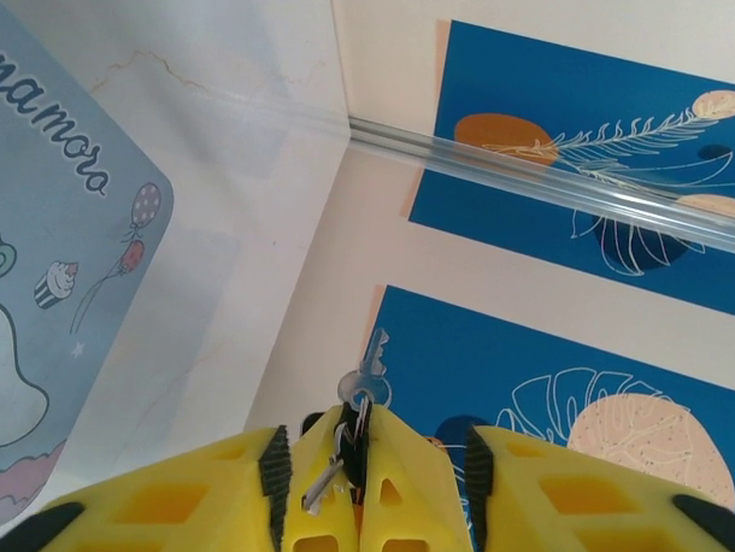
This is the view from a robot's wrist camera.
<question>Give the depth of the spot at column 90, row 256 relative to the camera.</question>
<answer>roughly 6.0 inches</answer>
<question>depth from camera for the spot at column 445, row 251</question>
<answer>roughly 30.0 inches</answer>
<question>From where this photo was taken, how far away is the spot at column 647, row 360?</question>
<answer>roughly 28.0 inches</answer>
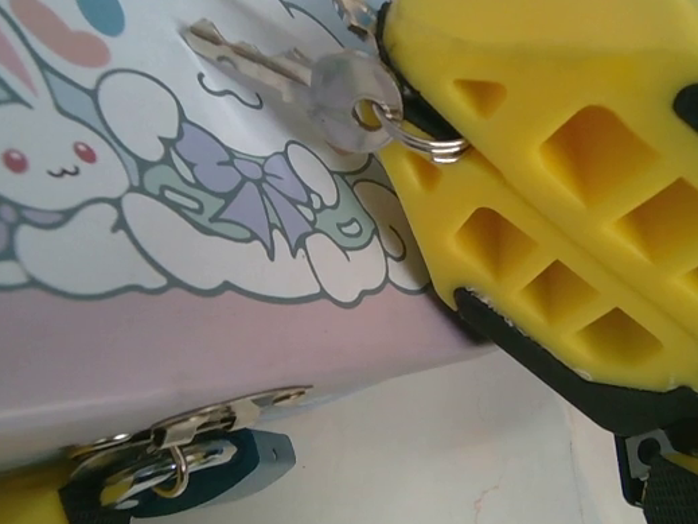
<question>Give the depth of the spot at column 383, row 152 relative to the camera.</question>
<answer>roughly 3.0 inches</answer>
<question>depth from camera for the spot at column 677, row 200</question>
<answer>roughly 2.5 inches</answer>
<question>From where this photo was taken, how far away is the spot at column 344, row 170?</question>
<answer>roughly 3.2 inches</answer>
